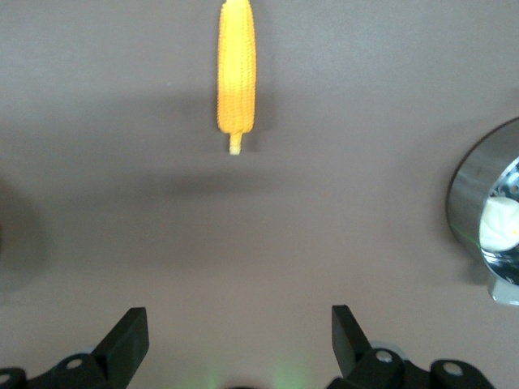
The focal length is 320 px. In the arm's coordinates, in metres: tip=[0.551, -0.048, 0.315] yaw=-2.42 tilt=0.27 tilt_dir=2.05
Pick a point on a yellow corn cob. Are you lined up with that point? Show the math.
Yellow corn cob: pixel (237, 40)
Spot straight below the gripper: (265, 157)
Gap right in the image ≈ -0.032 m
Gap up in the image ≈ 0.151 m
Image right, in the arm's axes = (cos(yaw), sin(yaw)) = (cos(-2.42), sin(-2.42)) = (-0.751, -0.661)
Image up, in the arm's axes = (-sin(yaw), cos(yaw)) = (0.661, -0.751)
Move = gap right * image right + gap up * image up = -0.032 * (-0.751, -0.661) + 0.151 * (0.661, -0.751) = (0.124, -0.092) m
Goal = tip + move = (0.551, -0.048) + (0.124, -0.092) = (0.675, -0.140) m
Distance to move = sqrt(0.124^2 + (-0.092)^2) = 0.154 m
Lined up (within 0.02 m)? 0.154 >= 0.02, so no
